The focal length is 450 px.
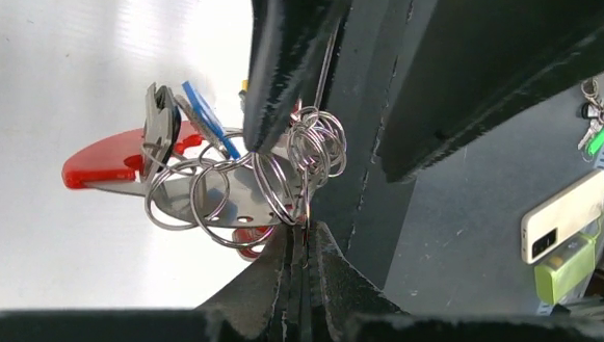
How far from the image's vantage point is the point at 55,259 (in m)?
0.33

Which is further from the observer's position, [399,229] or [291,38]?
[399,229]

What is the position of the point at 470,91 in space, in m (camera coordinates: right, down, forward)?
(0.032, -0.015, 0.085)

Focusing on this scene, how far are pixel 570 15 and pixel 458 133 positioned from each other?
0.104ft

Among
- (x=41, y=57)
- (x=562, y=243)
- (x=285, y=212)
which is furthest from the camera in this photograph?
(x=562, y=243)

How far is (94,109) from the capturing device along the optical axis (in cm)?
31.1

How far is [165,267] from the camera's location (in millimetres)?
372

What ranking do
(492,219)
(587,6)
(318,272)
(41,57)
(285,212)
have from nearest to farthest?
(587,6) < (318,272) < (285,212) < (41,57) < (492,219)

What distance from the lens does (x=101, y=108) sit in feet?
1.02

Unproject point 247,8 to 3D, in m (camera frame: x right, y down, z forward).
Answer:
(-0.040, -0.121, 0.337)

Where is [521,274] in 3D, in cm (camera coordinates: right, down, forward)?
(31.2, 14.8, 63.1)

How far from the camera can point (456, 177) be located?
504 millimetres

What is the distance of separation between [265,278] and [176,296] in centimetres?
32.0

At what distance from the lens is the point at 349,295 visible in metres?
0.08

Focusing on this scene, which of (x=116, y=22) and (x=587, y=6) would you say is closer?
(x=587, y=6)

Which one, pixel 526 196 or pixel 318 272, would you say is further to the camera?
pixel 526 196

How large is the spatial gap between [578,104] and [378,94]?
0.32m

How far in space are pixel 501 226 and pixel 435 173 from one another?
158 mm

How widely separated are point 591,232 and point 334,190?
47.7 cm

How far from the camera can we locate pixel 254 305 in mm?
79

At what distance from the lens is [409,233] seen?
0.50 meters

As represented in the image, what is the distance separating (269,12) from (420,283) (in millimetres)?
508

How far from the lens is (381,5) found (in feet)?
1.28
